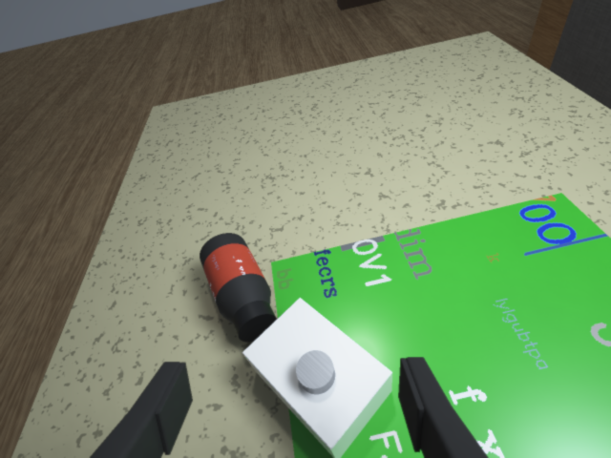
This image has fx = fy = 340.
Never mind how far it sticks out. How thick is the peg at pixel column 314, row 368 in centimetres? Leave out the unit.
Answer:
2.2
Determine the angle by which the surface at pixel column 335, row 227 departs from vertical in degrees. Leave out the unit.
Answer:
90
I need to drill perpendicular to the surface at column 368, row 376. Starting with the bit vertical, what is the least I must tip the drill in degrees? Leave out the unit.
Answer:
0
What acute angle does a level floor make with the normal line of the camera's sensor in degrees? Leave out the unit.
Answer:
46
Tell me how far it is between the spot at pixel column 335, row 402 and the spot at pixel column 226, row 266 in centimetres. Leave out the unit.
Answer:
12.6
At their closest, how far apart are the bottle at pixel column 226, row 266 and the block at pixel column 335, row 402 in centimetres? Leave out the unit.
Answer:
0.8
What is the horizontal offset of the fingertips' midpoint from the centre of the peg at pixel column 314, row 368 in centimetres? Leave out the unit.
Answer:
2.9
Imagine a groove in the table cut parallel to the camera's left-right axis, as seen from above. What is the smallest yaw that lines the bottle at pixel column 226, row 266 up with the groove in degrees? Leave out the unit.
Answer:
63
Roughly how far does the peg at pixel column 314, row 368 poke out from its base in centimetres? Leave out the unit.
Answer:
1.0
